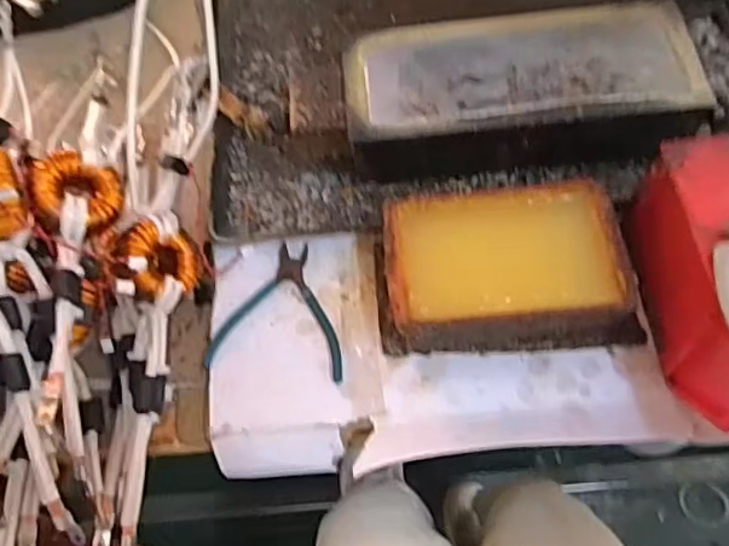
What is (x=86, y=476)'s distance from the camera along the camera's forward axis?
569 millimetres

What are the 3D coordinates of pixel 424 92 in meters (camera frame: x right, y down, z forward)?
(0.059, -0.174, 0.646)

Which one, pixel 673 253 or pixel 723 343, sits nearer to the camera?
pixel 723 343

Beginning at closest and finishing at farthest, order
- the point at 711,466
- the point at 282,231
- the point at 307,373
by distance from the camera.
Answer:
the point at 307,373 < the point at 282,231 < the point at 711,466

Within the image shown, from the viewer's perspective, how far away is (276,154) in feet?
2.406

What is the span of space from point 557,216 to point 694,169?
115 millimetres

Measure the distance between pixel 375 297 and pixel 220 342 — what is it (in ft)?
0.493

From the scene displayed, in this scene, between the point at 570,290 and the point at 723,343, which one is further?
the point at 570,290

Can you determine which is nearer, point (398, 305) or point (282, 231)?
point (398, 305)

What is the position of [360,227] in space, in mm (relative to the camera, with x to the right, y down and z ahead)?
(-3, -45, 672)

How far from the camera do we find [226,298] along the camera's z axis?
0.652 metres

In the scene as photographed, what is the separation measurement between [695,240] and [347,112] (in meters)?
0.328

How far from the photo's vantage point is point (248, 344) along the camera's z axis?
622 millimetres

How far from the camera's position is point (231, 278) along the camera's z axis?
662 mm

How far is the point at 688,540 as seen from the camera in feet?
4.106

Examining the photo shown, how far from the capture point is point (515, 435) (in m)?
0.548

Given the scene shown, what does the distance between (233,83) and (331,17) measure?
15.1cm

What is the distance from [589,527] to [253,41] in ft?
2.144

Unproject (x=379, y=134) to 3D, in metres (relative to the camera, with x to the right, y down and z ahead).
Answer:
(0.014, -0.129, 0.625)

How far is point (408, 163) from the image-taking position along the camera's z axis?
689 millimetres

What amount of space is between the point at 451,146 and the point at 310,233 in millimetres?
169

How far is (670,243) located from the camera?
0.543 m

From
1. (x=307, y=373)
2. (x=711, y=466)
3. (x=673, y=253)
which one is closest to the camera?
(x=673, y=253)
